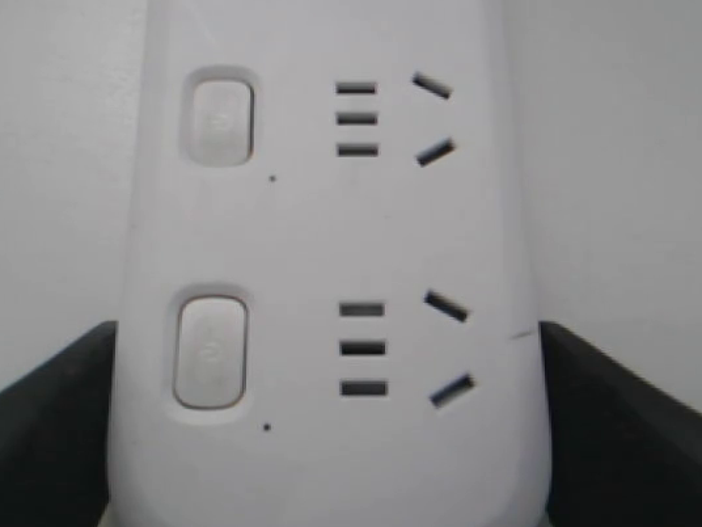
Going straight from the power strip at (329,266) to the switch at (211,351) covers 25 mm.
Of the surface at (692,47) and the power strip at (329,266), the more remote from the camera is the surface at (692,47).
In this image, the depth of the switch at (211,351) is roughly 108 mm.
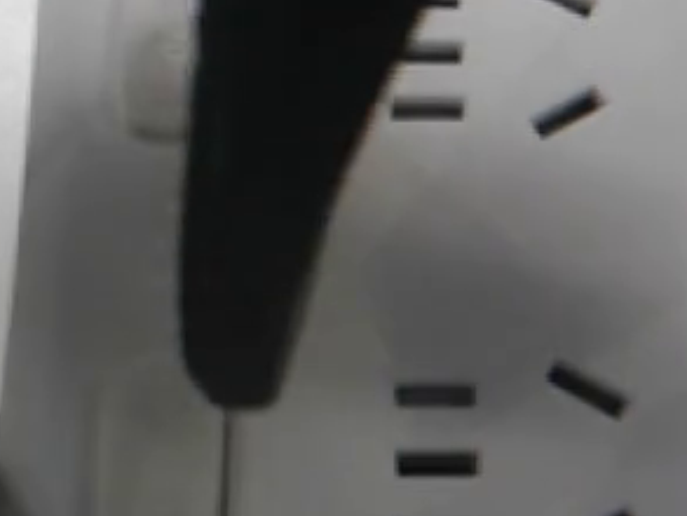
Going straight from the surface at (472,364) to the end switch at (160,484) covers 32 mm.
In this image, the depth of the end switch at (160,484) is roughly 108 mm.
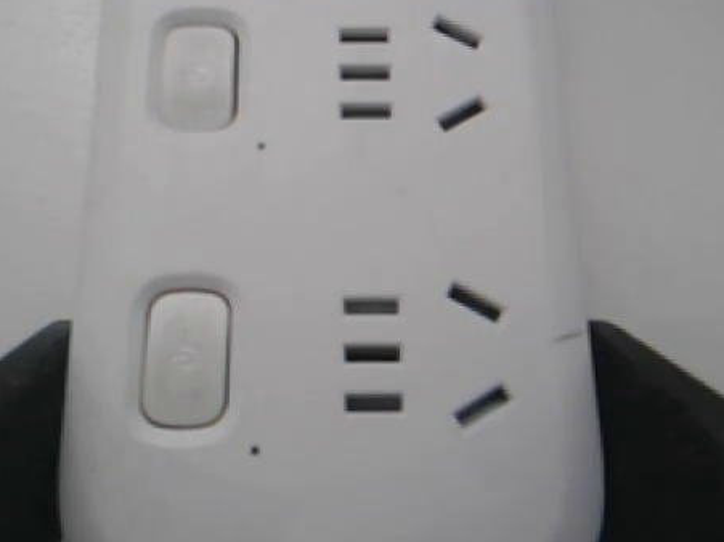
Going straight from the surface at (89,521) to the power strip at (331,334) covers 39 mm.
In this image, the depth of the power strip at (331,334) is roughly 109 mm.
